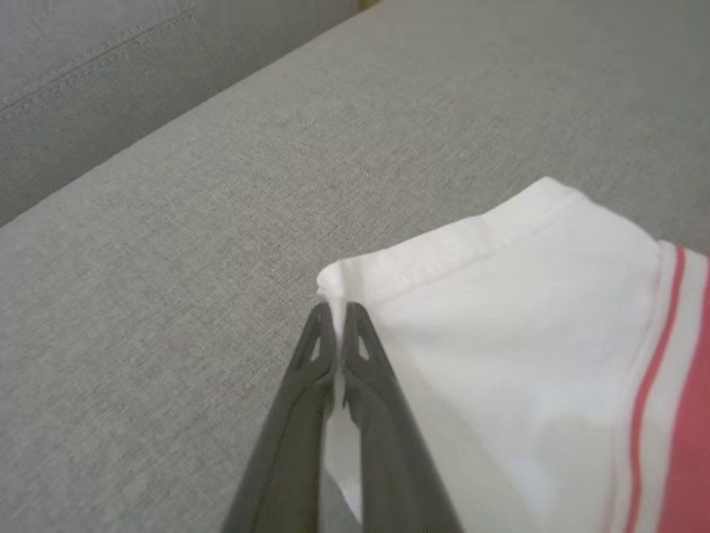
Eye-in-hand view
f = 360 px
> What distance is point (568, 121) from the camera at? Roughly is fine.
Around 18 centimeters
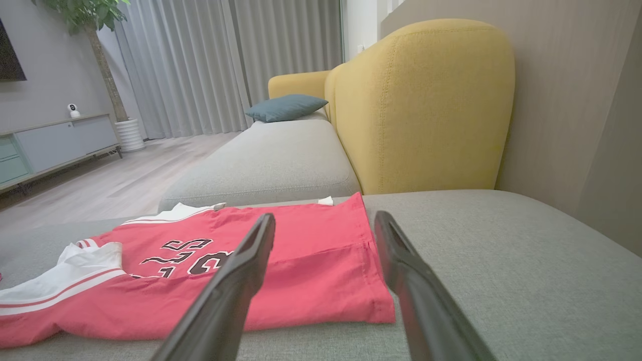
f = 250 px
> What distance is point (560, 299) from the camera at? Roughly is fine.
Around 22 centimeters
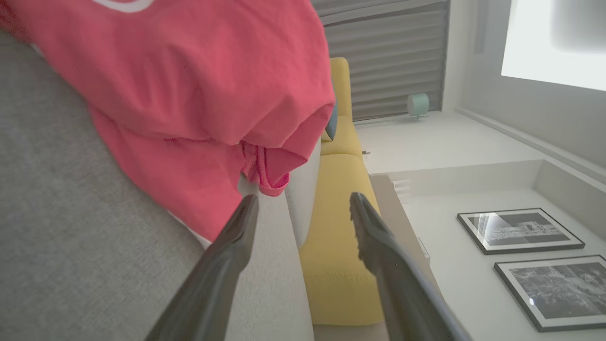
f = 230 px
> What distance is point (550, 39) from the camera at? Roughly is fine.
Around 188 centimeters
